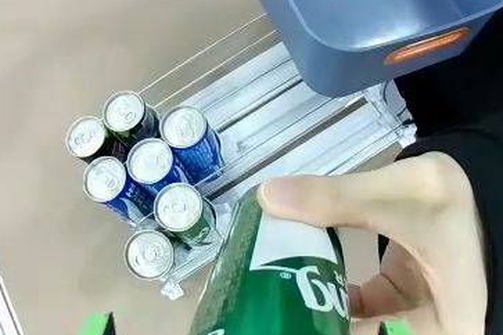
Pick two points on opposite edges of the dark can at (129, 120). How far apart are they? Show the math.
Physical size: about 5.0 cm
Endpoints: (115, 134), (146, 104)
Size in the image = sqrt((146 - 115)^2 + (134 - 104)^2) = 43 px
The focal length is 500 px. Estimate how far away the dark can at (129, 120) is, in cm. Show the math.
Depth = focal length * physical size / size in the image = 500 * 5.0 / 43 = 58.1 cm
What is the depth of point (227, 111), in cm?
67.7
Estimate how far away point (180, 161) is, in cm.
57.1
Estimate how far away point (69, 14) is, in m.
0.778
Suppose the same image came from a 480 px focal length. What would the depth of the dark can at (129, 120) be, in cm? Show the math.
Depth = focal length * physical size / size in the image = 480 * 5.0 / 43 = 55.8 cm
